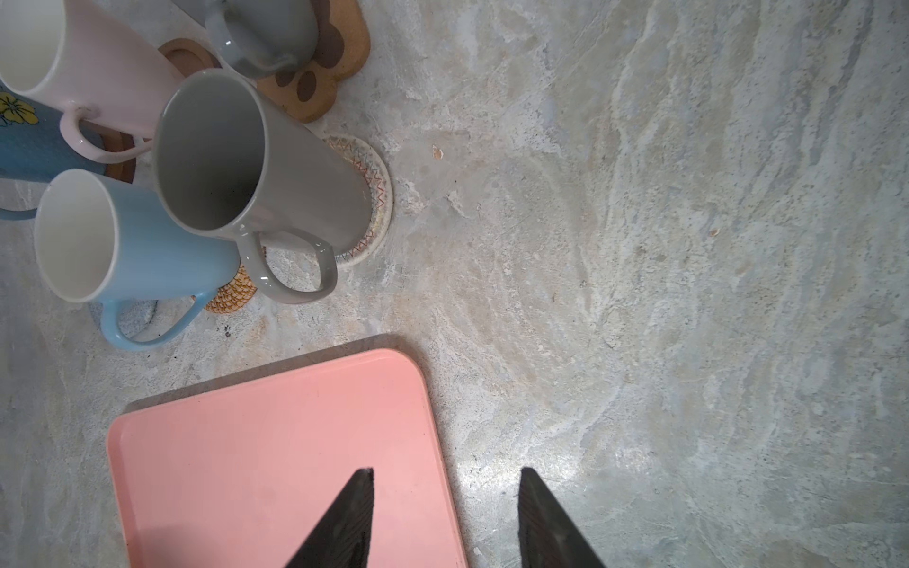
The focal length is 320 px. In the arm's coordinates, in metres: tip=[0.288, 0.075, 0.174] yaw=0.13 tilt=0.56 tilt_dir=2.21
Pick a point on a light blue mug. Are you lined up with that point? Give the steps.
Light blue mug: pixel (115, 255)
Going straight down, the gripper lands at: (495, 376)
Offset right in the picture ≈ -0.228 m
Offset up in the picture ≈ 0.085 m
Picture right, in the arm's axes = (cos(yaw), sin(yaw)) = (cos(0.13), sin(0.13)) = (0.992, 0.130)
Picture up, in the arm's axes = (-sin(yaw), cos(yaw)) = (-0.130, 0.992)
Move = offset right × picture right + offset up × picture up = -0.228 × (0.992, 0.130) + 0.085 × (-0.130, 0.992) = (-0.237, 0.055) m
Target = tip + move = (0.288, 0.075) + (-0.237, 0.055) = (0.051, 0.130) m
Distance to move = √((-0.237)² + 0.055²) = 0.243 m
Lined up (within 0.02 m)? 0.243 ≥ 0.02, so no
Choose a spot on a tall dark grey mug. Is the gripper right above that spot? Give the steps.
Tall dark grey mug: pixel (238, 135)
Going straight down, the gripper lands at: (495, 376)
Offset right in the picture ≈ -0.149 m
Offset up in the picture ≈ 0.156 m
Picture right, in the arm's axes = (cos(yaw), sin(yaw)) = (cos(0.13), sin(0.13)) = (0.992, 0.130)
Picture up, in the arm's axes = (-sin(yaw), cos(yaw)) = (-0.130, 0.992)
Move = offset right × picture right + offset up × picture up = -0.149 × (0.992, 0.130) + 0.156 × (-0.130, 0.992) = (-0.168, 0.135) m
Target = tip + move = (0.288, 0.075) + (-0.168, 0.135) = (0.120, 0.210) m
Distance to move = √((-0.168)² + 0.135²) = 0.216 m
Lined up (within 0.02 m)? 0.216 ≥ 0.02, so no
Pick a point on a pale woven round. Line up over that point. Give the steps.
Pale woven round: pixel (355, 150)
Going straight down, the gripper lands at: (495, 376)
Offset right in the picture ≈ -0.114 m
Offset up in the picture ≈ 0.177 m
Picture right, in the arm's axes = (cos(yaw), sin(yaw)) = (cos(0.13), sin(0.13)) = (0.992, 0.130)
Picture up, in the arm's axes = (-sin(yaw), cos(yaw)) = (-0.130, 0.992)
Move = offset right × picture right + offset up × picture up = -0.114 × (0.992, 0.130) + 0.177 × (-0.130, 0.992) = (-0.136, 0.161) m
Target = tip + move = (0.288, 0.075) + (-0.136, 0.161) = (0.152, 0.236) m
Distance to move = √((-0.136)² + 0.161²) = 0.211 m
Lined up to begin with (within 0.02 m)? 0.211 ≥ 0.02, so no
